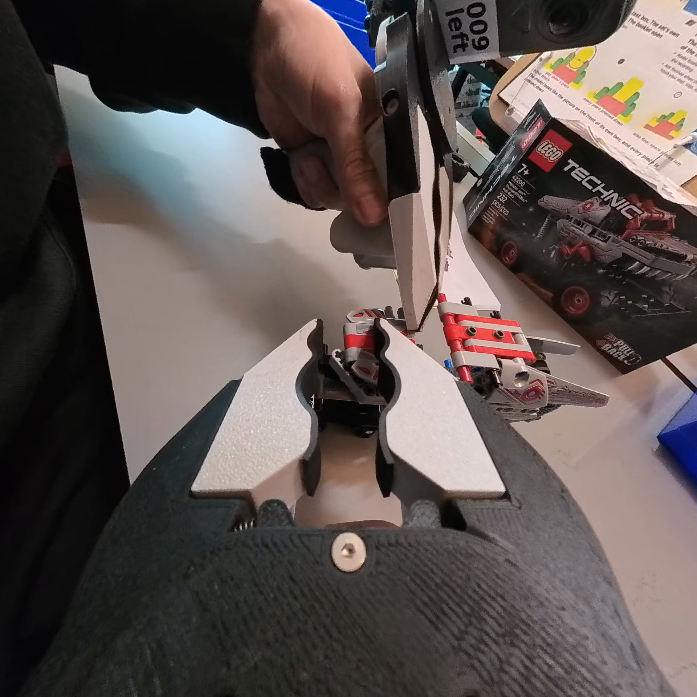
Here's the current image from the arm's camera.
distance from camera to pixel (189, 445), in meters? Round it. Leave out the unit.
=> 0.07
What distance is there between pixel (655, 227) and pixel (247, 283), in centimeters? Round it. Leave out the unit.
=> 38
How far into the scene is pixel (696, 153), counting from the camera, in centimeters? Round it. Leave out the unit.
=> 33
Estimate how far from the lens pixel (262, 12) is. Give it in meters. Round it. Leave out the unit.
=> 0.15
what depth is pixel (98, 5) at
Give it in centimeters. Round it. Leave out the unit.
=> 16
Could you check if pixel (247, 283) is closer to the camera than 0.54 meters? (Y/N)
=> Y
